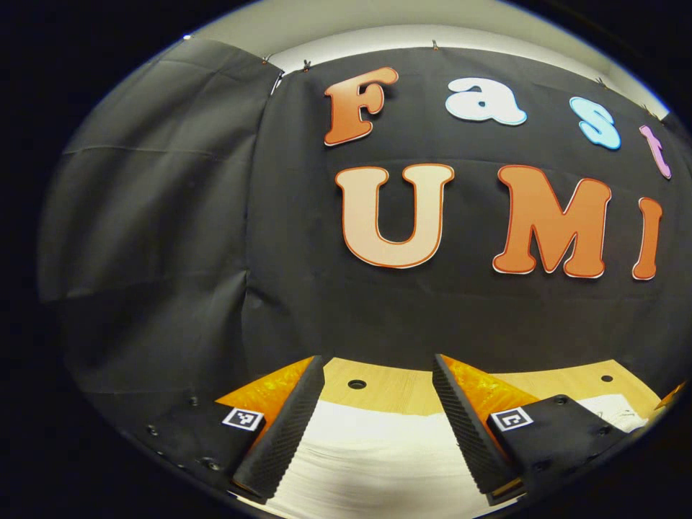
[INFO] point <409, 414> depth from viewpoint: 47.5 cm
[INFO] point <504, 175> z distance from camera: 45.9 cm
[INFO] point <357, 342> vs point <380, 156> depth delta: 13.4 cm
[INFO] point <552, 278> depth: 44.0 cm
